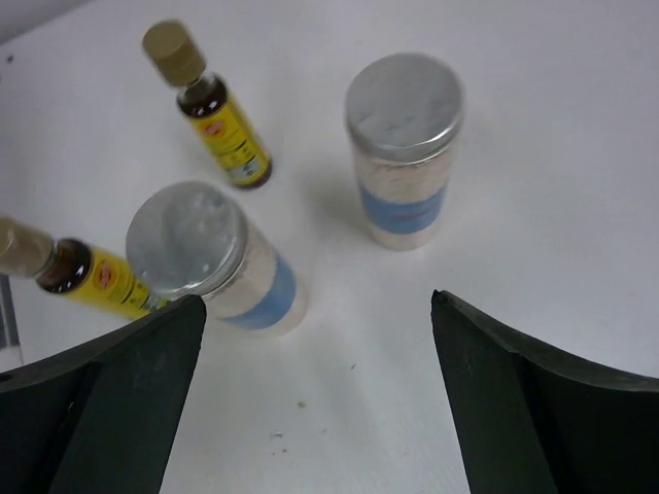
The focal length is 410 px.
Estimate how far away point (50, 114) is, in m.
0.433
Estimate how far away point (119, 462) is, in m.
0.092
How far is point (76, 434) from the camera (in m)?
0.077
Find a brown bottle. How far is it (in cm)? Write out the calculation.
Position in the image: (204, 100)
Opposite edges: (187, 118), (228, 91)
Span in the image = √((228 - 187)² + (118 - 91)²) = 49 px
Actual span ≈ 3.2 cm
Depth = focal length × actual span / span in the image = 410 × 3.2 / 49 = 26.8 cm
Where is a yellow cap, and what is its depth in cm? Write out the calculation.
Position in the image: (168, 43)
Opposite edges: (156, 65), (192, 40)
Span in the image = √((192 - 156)² + (65 - 40)²) = 44 px
Actual span ≈ 2.5 cm
Depth = focal length × actual span / span in the image = 410 × 2.5 / 44 = 23.3 cm
